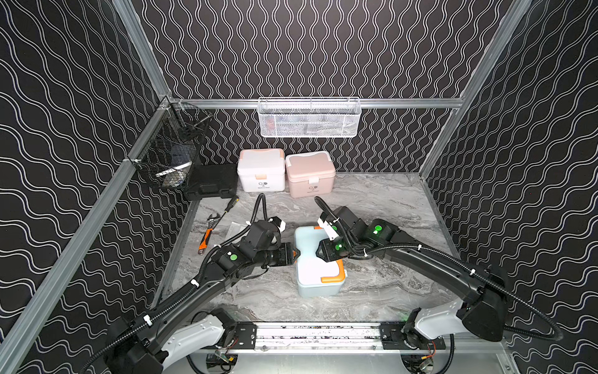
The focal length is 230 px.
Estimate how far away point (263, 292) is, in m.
0.855
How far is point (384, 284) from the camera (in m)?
0.873
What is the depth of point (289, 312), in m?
0.813
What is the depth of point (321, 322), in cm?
79.7
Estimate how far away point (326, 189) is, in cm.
111.0
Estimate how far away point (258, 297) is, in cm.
84.4
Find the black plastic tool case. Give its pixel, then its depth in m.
(206, 181), 1.132 m
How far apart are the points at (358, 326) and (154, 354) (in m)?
0.611
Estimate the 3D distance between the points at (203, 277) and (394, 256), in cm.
41.0
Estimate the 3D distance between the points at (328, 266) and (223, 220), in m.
0.542
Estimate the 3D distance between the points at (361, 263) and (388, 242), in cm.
44.9
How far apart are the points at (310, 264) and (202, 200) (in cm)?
65.3
